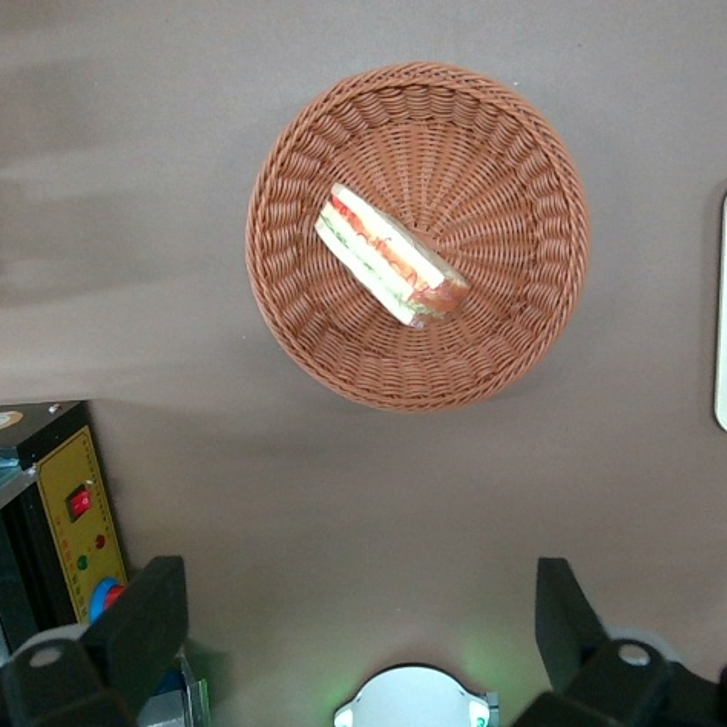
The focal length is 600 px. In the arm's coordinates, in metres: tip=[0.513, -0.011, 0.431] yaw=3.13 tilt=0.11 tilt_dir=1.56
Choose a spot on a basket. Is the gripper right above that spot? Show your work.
Basket: pixel (442, 146)
Spot straight below the gripper: (395, 308)
Offset right in the picture ≈ 0.044 m
Offset up in the picture ≈ 0.147 m
Picture right, in the arm's axes = (cos(yaw), sin(yaw)) = (cos(3.13), sin(3.13)) = (-1.000, 0.012)
Picture up, in the arm's axes = (-sin(yaw), cos(yaw)) = (-0.012, -1.000)
Move = offset right * picture right + offset up * picture up = 0.044 * (-1.000, 0.012) + 0.147 * (-0.012, -1.000) = (-0.046, -0.146) m
New position = tip + move = (0.513, -0.011) + (-0.046, -0.146) = (0.467, -0.157) m
Distance to move = sqrt((-0.046)^2 + (-0.146)^2) = 0.153 m
Lined up (within 0.02 m)? 0.153 >= 0.02, so no
